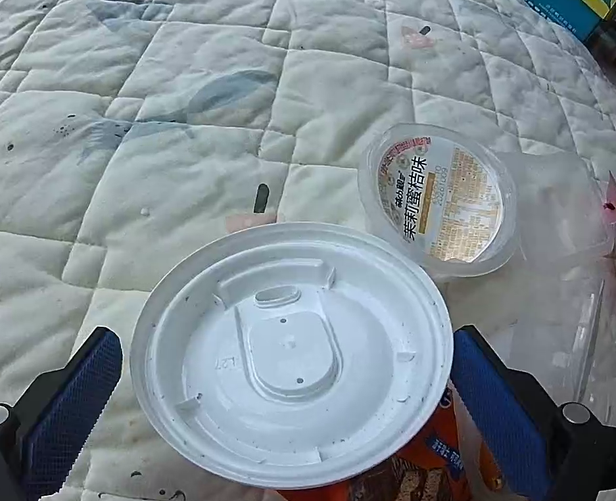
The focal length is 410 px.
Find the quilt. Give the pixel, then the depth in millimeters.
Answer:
(52, 98), 158 millimeters

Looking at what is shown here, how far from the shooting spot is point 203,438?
0.314 feet

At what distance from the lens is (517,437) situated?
7.3 centimetres

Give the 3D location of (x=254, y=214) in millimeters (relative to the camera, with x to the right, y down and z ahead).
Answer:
(-21, -14, 161)

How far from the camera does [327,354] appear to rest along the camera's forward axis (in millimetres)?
109

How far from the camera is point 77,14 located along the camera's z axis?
0.590 ft

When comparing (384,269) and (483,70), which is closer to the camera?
(384,269)

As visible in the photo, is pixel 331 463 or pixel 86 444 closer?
pixel 331 463

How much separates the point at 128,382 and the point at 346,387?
0.07 meters

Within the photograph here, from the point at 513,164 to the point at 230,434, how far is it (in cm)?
20.4

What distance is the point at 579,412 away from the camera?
6.9 cm

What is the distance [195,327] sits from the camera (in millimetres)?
115

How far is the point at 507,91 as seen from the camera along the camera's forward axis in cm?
23.9

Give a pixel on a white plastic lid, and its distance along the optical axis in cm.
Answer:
(293,354), 10.9 cm

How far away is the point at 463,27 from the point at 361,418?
28.5 cm

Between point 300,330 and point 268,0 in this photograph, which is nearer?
point 300,330

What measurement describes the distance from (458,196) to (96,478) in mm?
173

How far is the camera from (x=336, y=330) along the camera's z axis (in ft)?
0.38

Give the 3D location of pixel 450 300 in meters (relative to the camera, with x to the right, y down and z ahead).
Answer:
(0.062, 0.022, 0.167)
